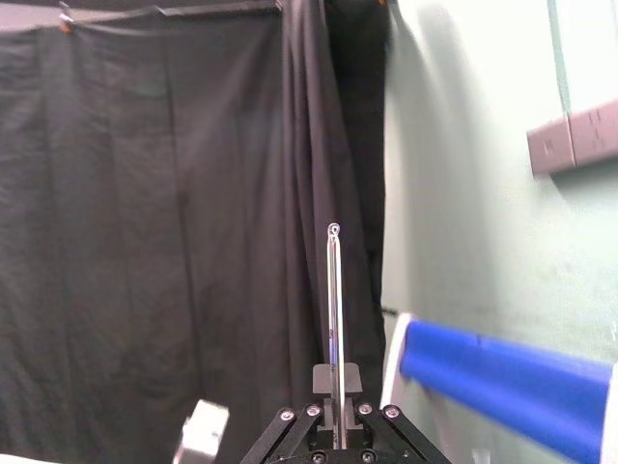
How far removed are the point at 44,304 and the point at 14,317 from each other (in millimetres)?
99

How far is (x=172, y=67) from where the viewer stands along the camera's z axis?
1.20 m

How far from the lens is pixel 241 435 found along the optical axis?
3.791 feet

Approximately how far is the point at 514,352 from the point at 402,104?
1.04 metres

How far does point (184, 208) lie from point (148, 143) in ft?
0.77

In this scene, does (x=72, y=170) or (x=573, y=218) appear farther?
(x=72, y=170)

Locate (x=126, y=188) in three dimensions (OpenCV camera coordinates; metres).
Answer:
(-0.576, -0.156, 1.173)

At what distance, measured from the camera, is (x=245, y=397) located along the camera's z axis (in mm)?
1160

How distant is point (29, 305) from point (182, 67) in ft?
2.86

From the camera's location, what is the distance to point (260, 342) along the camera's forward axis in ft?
3.74

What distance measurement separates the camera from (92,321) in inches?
45.05

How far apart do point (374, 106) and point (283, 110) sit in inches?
11.42

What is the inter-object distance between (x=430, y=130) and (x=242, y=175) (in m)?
0.58

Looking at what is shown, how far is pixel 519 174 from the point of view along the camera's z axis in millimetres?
785

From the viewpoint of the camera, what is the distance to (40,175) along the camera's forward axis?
3.801 feet

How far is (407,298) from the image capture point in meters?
1.27

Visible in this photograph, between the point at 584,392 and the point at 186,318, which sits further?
the point at 186,318

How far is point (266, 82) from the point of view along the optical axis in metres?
1.22

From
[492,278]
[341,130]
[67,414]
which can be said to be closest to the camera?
[492,278]

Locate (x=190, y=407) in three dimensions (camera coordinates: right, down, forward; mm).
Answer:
(-371, 515, 1151)

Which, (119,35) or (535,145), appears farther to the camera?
(119,35)

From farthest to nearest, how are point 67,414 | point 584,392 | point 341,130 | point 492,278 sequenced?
point 67,414
point 341,130
point 492,278
point 584,392

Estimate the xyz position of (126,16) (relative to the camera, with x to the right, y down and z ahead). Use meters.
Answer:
(-0.594, -0.707, 1.203)
